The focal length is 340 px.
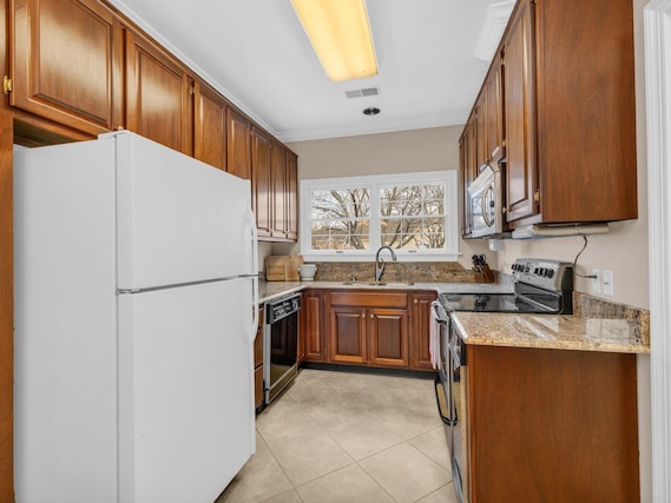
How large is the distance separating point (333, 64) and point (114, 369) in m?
2.29

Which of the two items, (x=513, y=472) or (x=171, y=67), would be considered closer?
(x=513, y=472)

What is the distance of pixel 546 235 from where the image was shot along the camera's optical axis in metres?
1.64

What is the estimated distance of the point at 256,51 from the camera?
7.97 ft

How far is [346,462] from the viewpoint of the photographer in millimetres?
1985

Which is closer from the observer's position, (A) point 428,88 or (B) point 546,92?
(B) point 546,92

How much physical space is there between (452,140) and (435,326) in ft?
7.33

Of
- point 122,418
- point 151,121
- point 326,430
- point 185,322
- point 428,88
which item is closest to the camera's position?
point 122,418

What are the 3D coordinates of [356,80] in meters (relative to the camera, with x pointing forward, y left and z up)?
(2.87, -0.18, 1.45)

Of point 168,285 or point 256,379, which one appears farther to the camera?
point 256,379

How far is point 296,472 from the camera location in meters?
1.89

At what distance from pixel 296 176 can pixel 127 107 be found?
249 centimetres

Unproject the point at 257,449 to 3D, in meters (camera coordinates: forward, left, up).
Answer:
(2.11, 0.49, -1.24)

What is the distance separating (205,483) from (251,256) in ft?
3.60

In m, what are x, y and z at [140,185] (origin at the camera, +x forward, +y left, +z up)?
(1.18, 0.68, 0.23)

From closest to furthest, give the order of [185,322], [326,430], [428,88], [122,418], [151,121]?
1. [122,418]
2. [185,322]
3. [151,121]
4. [326,430]
5. [428,88]

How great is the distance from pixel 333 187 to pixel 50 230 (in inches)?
124

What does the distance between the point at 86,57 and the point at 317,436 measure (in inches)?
97.1

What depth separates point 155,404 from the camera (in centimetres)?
123

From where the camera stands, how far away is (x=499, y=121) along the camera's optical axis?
207 centimetres

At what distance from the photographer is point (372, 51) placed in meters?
2.30

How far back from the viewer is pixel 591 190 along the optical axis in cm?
139

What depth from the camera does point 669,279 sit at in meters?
1.17
